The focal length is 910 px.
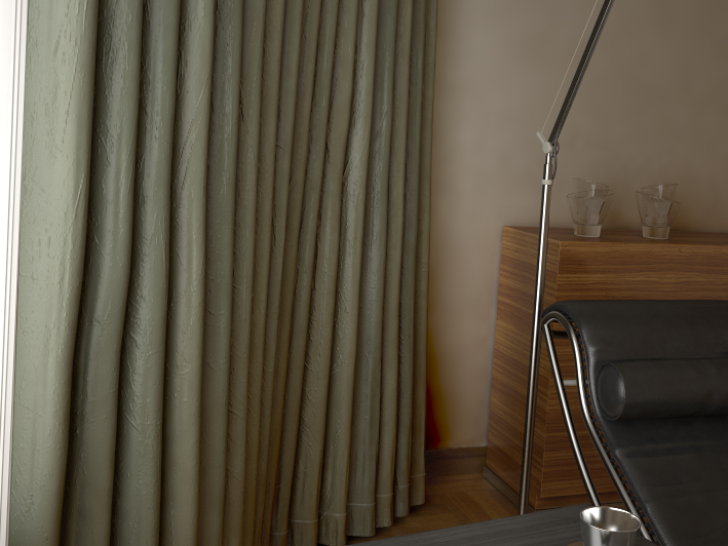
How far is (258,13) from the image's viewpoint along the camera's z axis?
6.37ft

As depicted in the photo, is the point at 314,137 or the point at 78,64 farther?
the point at 314,137

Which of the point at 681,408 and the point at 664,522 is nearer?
the point at 664,522

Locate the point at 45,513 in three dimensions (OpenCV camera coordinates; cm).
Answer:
(-55, 41, 166)

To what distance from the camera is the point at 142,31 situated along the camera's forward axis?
5.54 ft

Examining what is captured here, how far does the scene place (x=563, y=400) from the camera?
2.26 metres

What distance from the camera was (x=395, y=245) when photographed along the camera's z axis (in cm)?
269

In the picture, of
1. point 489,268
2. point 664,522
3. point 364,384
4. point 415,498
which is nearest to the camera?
point 664,522

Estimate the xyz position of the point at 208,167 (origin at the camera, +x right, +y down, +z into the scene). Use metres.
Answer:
(-0.32, -0.22, 1.90)

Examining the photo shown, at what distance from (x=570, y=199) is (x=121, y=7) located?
5.71 feet

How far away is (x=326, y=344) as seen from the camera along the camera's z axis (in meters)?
2.51

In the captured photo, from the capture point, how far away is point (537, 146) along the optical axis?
318cm

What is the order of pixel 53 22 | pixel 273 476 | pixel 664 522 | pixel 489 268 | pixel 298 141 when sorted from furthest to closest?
pixel 489 268 → pixel 273 476 → pixel 298 141 → pixel 664 522 → pixel 53 22

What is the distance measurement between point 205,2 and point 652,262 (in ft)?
5.70

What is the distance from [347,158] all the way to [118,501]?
1.09 metres

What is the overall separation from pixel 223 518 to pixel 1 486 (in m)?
0.77

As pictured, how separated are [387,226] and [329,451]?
0.66 m

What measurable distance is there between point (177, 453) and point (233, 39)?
85 centimetres

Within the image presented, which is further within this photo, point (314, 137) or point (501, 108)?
point (501, 108)

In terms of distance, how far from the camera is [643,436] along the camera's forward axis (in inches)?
82.3

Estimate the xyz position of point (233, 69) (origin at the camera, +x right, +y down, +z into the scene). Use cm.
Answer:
(-27, -42, 188)

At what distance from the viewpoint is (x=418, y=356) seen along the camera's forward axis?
9.50 ft

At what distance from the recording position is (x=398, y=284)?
2711 millimetres
